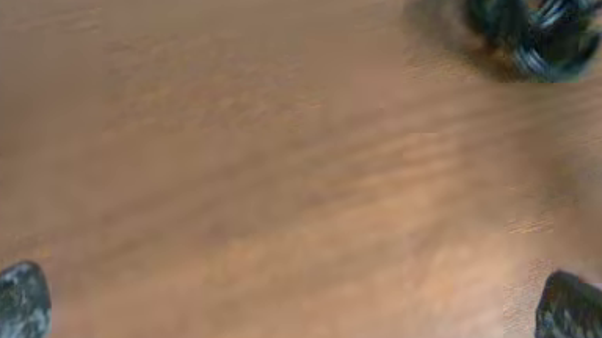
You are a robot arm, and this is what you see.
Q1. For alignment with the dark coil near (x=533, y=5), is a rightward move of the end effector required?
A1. Yes

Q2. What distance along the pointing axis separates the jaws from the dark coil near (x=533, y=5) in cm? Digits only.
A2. 29.0

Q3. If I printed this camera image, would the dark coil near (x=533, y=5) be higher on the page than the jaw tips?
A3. Yes

